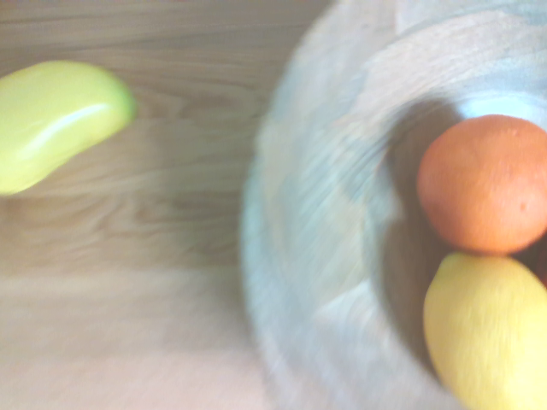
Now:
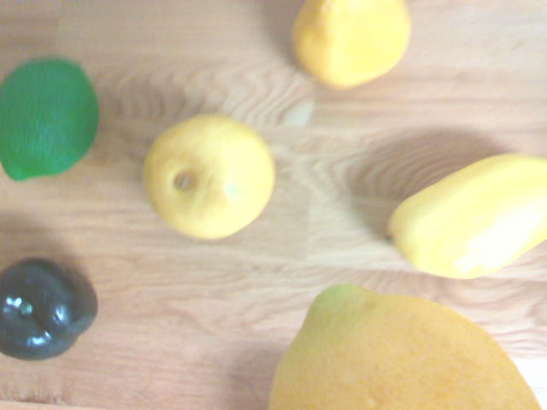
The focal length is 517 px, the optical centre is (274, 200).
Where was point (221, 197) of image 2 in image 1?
out of view
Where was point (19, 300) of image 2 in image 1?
out of view
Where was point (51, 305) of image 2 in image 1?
out of view
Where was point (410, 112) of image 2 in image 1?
out of view
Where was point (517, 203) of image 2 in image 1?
[26, 114]
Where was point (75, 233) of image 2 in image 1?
out of view
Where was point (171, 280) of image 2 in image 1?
out of view
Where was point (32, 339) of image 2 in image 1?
out of view
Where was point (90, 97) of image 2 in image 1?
out of view
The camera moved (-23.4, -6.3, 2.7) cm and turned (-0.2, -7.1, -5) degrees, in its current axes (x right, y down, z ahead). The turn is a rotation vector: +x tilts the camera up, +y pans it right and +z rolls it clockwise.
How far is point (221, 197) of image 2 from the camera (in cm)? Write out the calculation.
In image 1: out of view, so can't triangulate
Depth by eye ≈ 28.0 cm
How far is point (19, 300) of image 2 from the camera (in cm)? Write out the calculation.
In image 1: out of view, so can't triangulate
Depth by eye ≈ 28.5 cm
